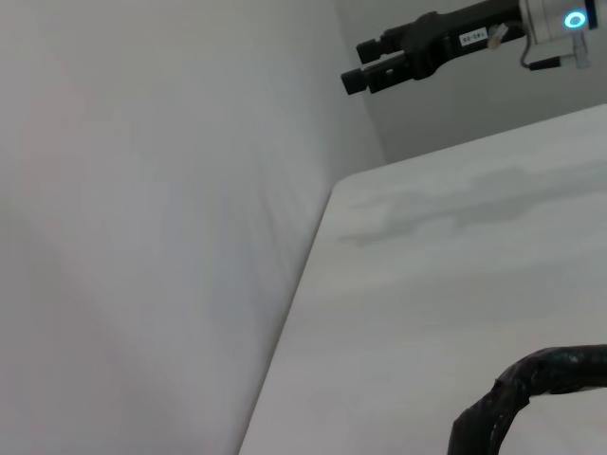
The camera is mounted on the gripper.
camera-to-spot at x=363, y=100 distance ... 0.995 meters
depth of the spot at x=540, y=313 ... 0.446 meters
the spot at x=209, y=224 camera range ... 0.479 meters
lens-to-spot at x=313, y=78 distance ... 0.789 meters
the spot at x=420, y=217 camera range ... 0.629 meters
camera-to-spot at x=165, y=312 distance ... 0.407 meters
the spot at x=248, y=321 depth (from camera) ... 0.514 meters
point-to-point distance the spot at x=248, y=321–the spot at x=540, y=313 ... 0.239 meters
